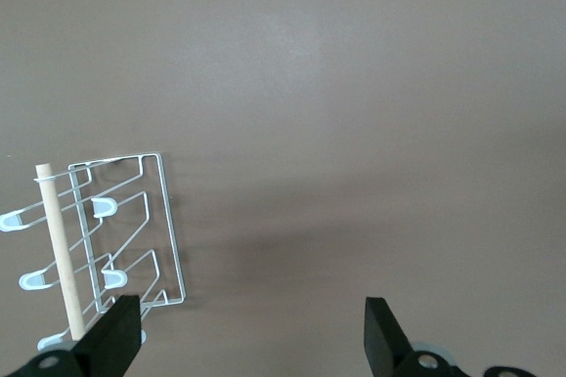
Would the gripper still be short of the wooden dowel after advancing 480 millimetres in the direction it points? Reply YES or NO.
NO

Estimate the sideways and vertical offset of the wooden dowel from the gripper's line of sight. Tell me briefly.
About 221 millimetres left and 33 millimetres up.

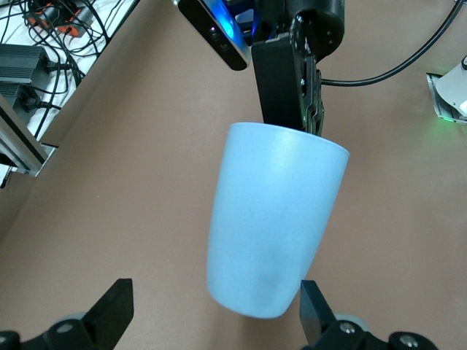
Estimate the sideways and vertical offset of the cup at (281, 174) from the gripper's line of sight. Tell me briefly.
About 35 millimetres right and 65 millimetres up.

